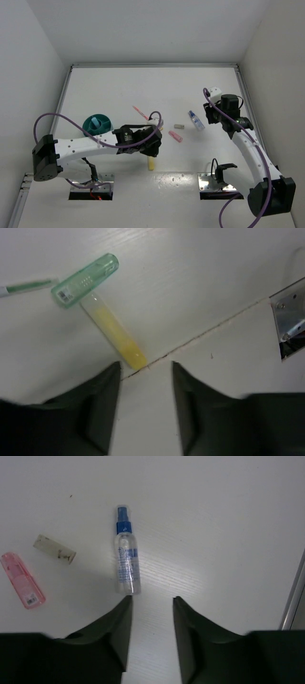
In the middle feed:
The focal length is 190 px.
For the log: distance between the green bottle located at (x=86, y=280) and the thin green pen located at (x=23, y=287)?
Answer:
6.9 centimetres
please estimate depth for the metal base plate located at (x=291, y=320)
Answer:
31.6 centimetres
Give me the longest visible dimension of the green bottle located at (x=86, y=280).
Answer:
8.4 centimetres
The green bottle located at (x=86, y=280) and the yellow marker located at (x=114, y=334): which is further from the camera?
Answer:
the yellow marker
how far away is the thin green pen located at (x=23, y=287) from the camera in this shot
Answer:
20.8 centimetres
